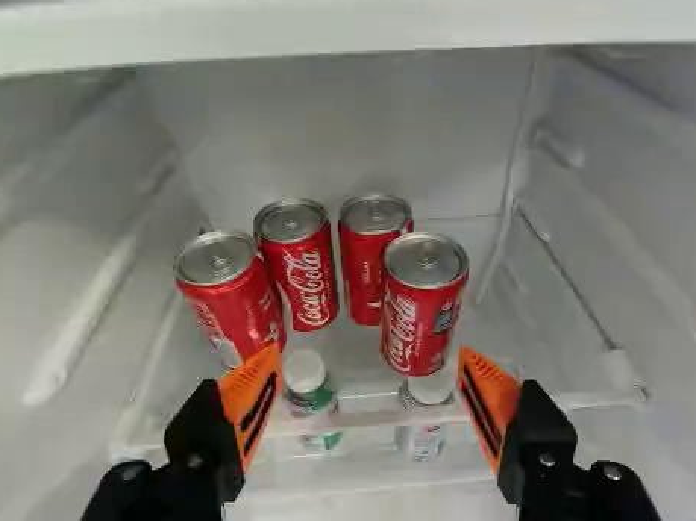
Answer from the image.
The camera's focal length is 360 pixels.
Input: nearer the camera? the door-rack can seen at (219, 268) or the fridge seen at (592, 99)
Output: The closer one is the door-rack can.
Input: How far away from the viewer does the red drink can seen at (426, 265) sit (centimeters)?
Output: I'd estimate 23.0 centimeters.
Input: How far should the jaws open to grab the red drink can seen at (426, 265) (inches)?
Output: Around 1.9 inches across.
